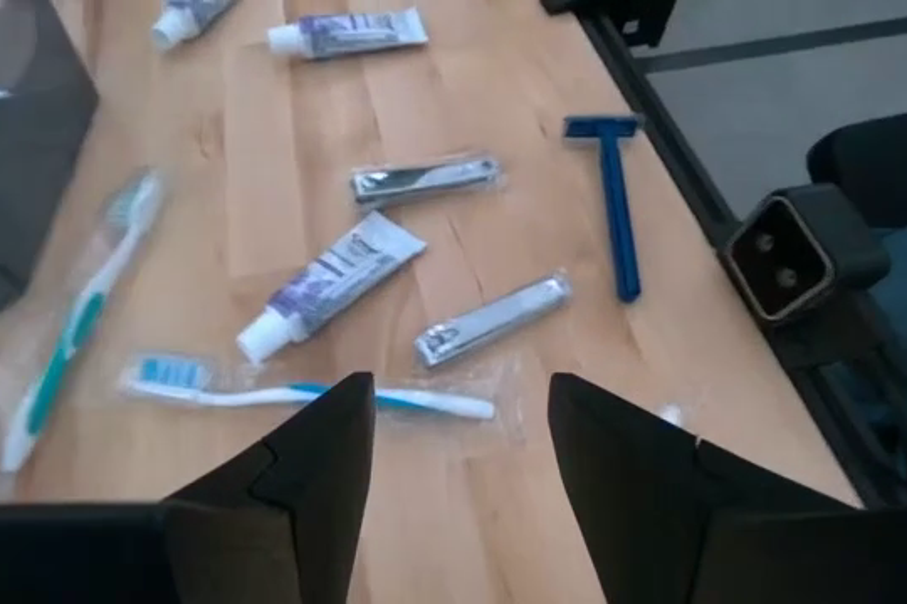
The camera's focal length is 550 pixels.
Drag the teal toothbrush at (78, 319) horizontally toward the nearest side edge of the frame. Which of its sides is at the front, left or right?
Left.

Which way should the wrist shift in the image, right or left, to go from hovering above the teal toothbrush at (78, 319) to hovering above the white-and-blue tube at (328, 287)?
Right.

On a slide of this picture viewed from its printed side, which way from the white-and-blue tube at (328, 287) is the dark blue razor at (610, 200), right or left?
Right.

